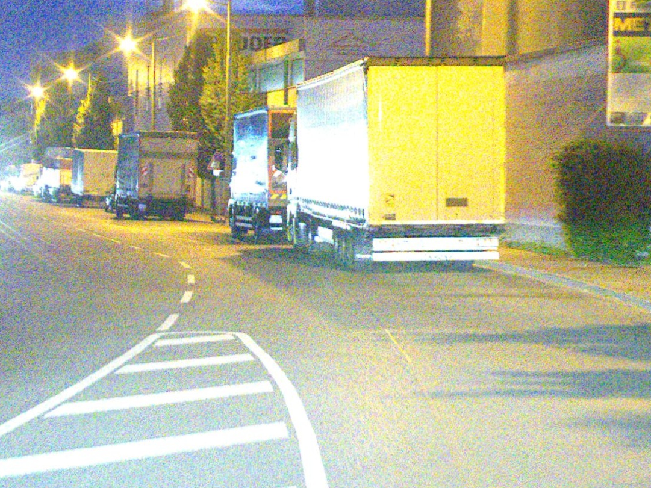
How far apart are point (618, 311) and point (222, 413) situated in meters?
12.0

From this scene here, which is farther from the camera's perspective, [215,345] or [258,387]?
[215,345]

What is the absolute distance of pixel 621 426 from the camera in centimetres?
1377

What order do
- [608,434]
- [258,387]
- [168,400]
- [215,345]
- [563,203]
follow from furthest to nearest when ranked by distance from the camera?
[563,203], [215,345], [258,387], [168,400], [608,434]

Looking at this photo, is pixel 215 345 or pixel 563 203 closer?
pixel 215 345

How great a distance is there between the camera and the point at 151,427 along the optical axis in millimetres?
13435

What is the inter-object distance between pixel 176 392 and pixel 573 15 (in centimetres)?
4350

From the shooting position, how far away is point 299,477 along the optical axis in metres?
11.2

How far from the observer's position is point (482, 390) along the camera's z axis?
16088mm

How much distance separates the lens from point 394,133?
37.5 m

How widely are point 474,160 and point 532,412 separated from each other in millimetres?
23349

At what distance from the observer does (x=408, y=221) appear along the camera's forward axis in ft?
123

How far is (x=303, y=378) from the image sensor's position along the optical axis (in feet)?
55.6

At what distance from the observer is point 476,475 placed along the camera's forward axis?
37.4ft

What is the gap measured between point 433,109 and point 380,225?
3.42 m

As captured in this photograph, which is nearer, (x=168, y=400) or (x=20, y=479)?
(x=20, y=479)

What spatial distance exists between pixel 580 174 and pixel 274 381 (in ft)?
83.6

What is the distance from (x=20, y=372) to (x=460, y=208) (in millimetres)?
21184

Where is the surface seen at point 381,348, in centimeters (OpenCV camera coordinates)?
(55, 101, 2015)

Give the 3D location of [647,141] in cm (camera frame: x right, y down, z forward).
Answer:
(643, -203, 4115)

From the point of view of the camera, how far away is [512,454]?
12.4 m

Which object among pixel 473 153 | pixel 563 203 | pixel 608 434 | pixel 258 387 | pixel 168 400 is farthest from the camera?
pixel 563 203

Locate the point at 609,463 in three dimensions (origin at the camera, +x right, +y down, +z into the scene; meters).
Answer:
(1.67, 1.28, 12.08)
